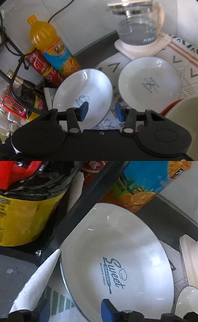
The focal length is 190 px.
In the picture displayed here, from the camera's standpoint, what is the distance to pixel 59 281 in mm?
223

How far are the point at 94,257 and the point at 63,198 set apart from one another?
0.345 ft

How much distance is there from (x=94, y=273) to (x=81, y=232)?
0.195ft

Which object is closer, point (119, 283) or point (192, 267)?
point (119, 283)

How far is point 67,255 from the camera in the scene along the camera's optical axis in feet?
0.706

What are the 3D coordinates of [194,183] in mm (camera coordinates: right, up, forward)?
(225, 137, 377)

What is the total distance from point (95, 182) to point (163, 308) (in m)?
0.233

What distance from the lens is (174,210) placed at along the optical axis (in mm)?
435

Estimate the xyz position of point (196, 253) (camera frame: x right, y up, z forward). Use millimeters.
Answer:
(235, -24, 401)

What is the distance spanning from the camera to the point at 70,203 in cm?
20.7

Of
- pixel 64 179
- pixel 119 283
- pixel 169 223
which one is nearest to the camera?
pixel 64 179

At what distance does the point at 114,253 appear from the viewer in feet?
0.977

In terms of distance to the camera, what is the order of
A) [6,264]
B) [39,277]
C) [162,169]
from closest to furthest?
[39,277] < [6,264] < [162,169]

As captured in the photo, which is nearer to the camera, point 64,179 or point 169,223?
point 64,179

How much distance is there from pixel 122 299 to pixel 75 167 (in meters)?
0.199

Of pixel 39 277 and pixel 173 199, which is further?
pixel 173 199

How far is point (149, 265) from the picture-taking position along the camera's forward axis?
31.6cm

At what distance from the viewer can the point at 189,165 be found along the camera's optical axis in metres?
0.245

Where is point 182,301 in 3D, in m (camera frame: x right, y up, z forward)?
(0.171, -0.114, 0.330)

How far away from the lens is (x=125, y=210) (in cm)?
30.4

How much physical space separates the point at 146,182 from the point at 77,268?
0.166 meters

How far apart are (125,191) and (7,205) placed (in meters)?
0.204

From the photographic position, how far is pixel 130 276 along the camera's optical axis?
0.971 ft
